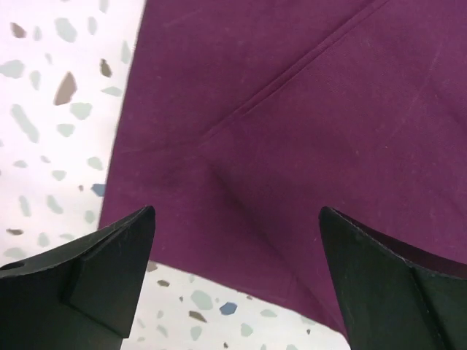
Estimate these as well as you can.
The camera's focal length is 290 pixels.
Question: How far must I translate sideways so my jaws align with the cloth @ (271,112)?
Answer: 21 mm right

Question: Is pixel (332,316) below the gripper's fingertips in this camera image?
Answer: yes

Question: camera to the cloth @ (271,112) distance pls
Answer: ~171 mm

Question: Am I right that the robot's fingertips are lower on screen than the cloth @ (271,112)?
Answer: yes

